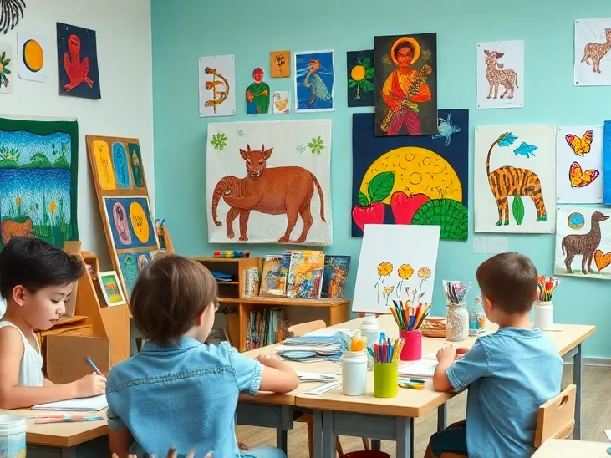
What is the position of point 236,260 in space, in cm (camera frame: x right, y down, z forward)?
(-53, 24, 712)

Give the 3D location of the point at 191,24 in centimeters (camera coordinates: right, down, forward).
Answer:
(-94, -169, 770)

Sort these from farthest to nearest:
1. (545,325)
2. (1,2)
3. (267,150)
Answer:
(267,150) > (1,2) > (545,325)

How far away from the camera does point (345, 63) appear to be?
710 cm

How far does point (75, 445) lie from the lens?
7.67 ft

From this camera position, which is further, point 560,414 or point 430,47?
point 430,47

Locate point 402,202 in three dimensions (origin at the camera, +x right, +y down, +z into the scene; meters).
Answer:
(0.73, -0.20, 6.92)

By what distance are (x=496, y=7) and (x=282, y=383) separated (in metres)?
4.72

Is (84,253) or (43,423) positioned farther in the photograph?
(84,253)

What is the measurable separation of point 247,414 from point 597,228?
421 cm

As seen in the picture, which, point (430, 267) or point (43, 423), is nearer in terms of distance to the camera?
point (43, 423)

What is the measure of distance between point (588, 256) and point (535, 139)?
910 mm

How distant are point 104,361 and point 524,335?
1385 millimetres

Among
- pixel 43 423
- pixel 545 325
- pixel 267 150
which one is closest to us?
pixel 43 423

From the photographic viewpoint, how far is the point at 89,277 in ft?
20.9

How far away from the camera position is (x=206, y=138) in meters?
7.65

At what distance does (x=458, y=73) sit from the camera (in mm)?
6753

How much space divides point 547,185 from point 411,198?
101 cm

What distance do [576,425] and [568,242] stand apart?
251cm

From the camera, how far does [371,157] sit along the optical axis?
7.01m

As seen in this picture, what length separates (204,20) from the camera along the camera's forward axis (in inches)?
301

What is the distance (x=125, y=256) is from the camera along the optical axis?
7.08 metres

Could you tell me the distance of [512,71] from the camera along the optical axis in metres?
6.58
